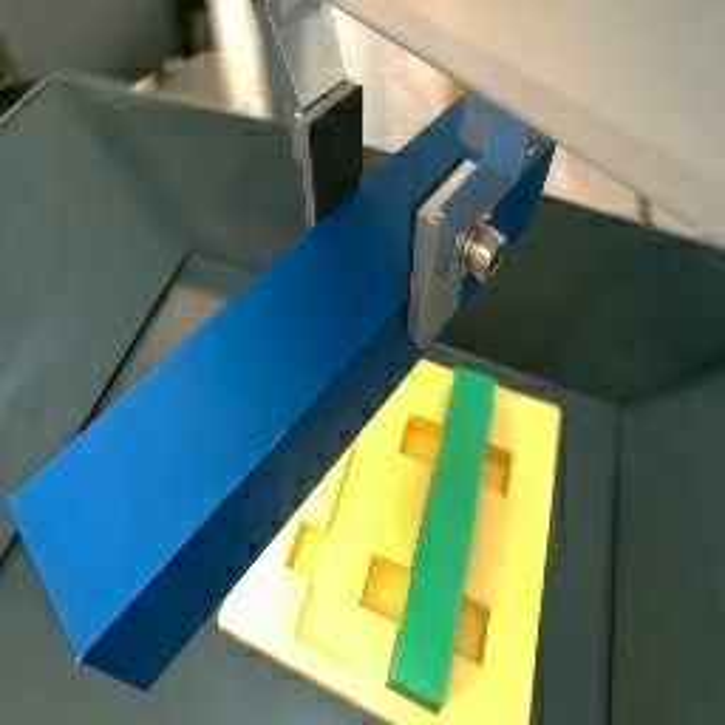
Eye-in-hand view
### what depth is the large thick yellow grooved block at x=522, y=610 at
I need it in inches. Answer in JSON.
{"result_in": 13.0}

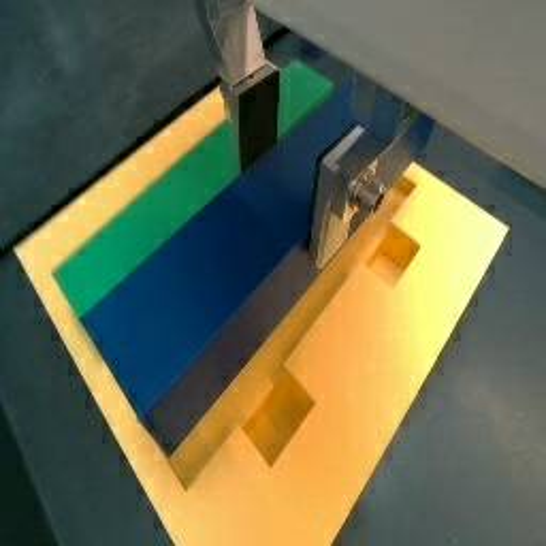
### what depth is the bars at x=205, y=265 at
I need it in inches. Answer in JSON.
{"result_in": 4.7}

